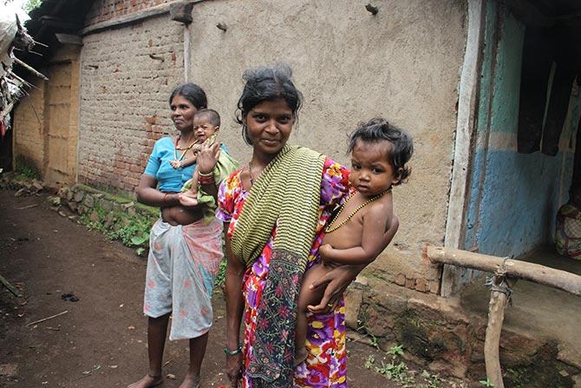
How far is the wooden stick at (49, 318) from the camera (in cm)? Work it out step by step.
Edges: (25, 326), (68, 311)
True span ≈ 39.6 cm
Apparent span = √((68 - 25)² + (326 - 311)²) = 46 px
Focal length ≈ 450 px
Depth = focal length × true span / apparent span = 450 × 39.6 / 46 = 387.4 cm
